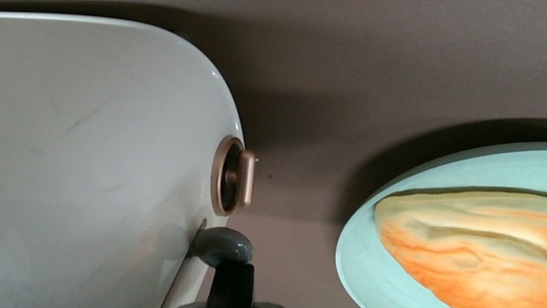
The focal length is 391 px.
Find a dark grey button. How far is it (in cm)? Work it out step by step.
Position in the image: (221, 246)
Edge pixels: (194, 238), (250, 258)
Apparent size = √((250 - 194)² + (258 - 238)²) = 59 px
Real size ≈ 2.4 cm
Depth = focal length · real size / apparent size = 391 · 2.4 / 59 = 15.9 cm
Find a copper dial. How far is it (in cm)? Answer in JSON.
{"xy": [236, 177], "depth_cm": 18.9}
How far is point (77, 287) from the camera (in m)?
0.107
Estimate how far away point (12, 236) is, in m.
0.103
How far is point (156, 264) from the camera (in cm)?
13.4
